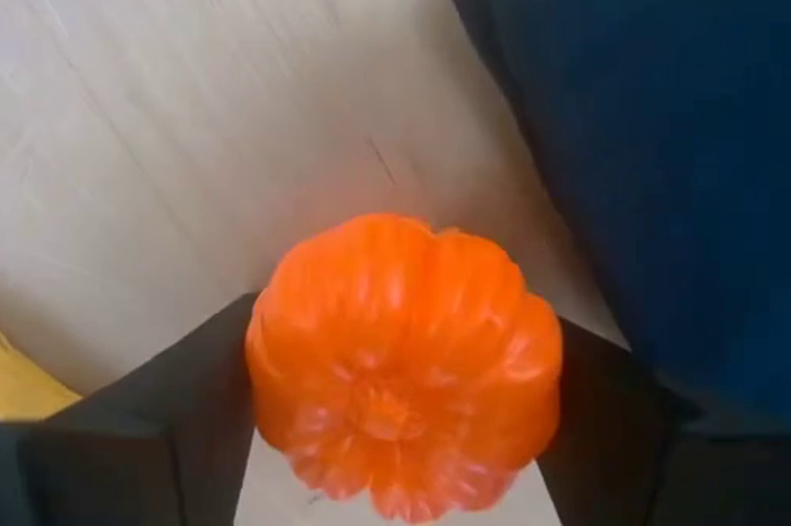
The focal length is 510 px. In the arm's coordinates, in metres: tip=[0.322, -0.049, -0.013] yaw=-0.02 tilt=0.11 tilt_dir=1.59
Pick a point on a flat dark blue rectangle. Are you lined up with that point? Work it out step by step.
Flat dark blue rectangle: at (689, 166)
Spot straight below the gripper: (391, 328)
Gap right in the image ≈ 0.046 m
Gap up in the image ≈ 0.037 m
Image right, in the arm's axes = (cos(yaw), sin(yaw)) = (cos(-0.02), sin(-0.02)) = (1.000, -0.020)
Image up, in the arm's axes = (-sin(yaw), cos(yaw)) = (0.020, 1.000)
Move = gap right × image right + gap up × image up = 0.046 × (1.000, -0.020) + 0.037 × (0.020, 1.000) = (0.047, 0.036) m
Goal = tip + move = (0.322, -0.049) + (0.047, 0.036) = (0.369, -0.013) m
Distance to move = √(0.047² + 0.036²) = 0.059 m
Lined up (within 0.02 m)? 0.059 ≥ 0.02, so no
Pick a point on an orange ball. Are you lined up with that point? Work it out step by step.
Orange ball: at (401, 360)
Spot straight below the gripper: (391, 328)
Gap right in the image ≈ -0.002 m
Gap up in the image ≈ 0.011 m (measured parallel to the ground, though from here the point appears below the landing spot)
Image right, in the arm's axes = (cos(yaw), sin(yaw)) = (cos(-0.02), sin(-0.02)) = (1.000, -0.020)
Image up, in the arm's axes = (-sin(yaw), cos(yaw)) = (0.020, 1.000)
Move = gap right × image right + gap up × image up = -0.002 × (1.000, -0.020) + 0.011 × (0.020, 1.000) = (-0.002, 0.011) m
Goal = tip + move = (0.322, -0.049) + (-0.002, 0.011) = (0.320, -0.038) m
Distance to move = √((-0.002)² + 0.011²) = 0.011 m
Lined up (within 0.02 m)? 0.011 < 0.02, so yes
